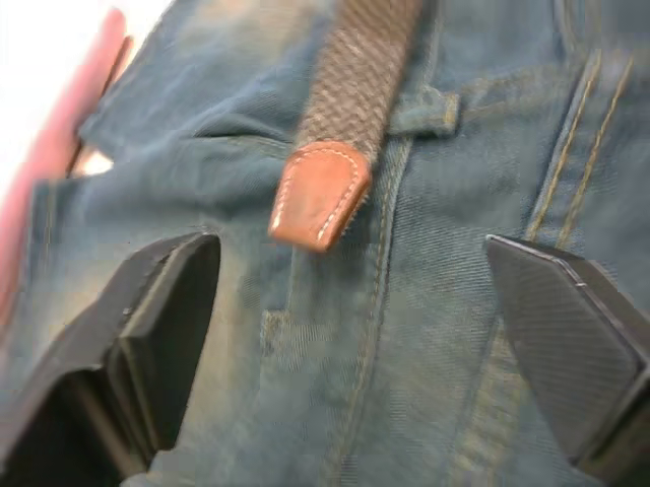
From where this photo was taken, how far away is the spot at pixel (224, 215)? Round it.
6 inches
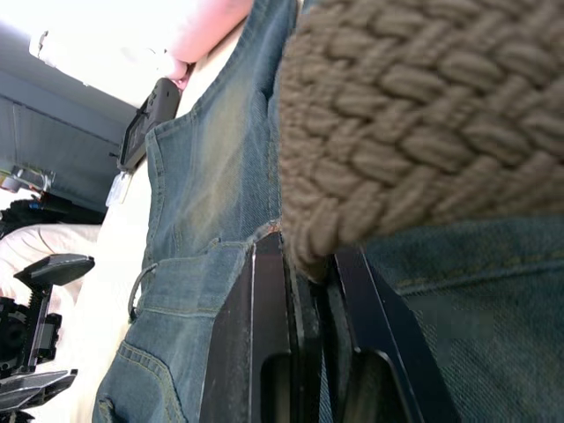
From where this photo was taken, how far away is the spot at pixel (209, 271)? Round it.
9 inches
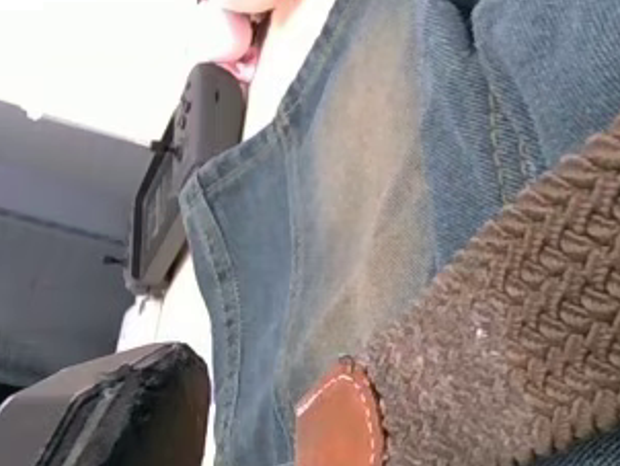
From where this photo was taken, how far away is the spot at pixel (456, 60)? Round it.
7 inches
